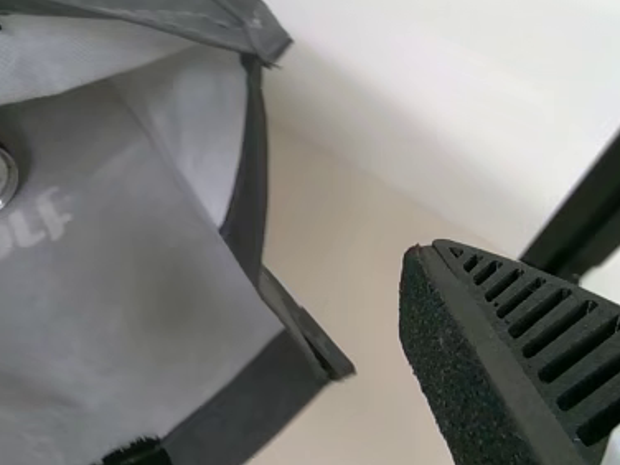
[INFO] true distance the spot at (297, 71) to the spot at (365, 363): 7.8 inches.
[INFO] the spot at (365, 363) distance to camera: 15.6 inches.
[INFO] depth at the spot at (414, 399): 15.4 inches.
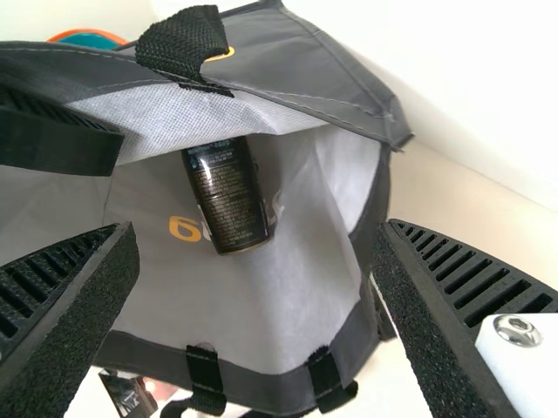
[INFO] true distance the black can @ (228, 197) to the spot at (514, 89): 10.6 inches.
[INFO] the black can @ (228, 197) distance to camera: 12.9 inches.
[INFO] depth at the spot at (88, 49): 5.6 inches.
